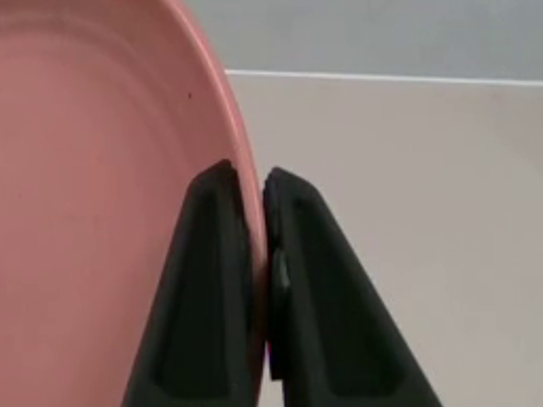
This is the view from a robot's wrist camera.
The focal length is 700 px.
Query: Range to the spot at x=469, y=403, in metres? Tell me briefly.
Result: The distance from the camera to the spot at x=469, y=403 is 0.394 m.
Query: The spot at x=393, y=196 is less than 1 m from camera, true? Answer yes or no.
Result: Yes
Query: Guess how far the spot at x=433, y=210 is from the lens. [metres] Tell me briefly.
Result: Looking through the camera, the spot at x=433, y=210 is about 0.534 m away.
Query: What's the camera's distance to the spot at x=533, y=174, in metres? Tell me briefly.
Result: Measured from the camera, the spot at x=533, y=174 is 0.563 m away.
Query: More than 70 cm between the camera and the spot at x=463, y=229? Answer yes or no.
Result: No
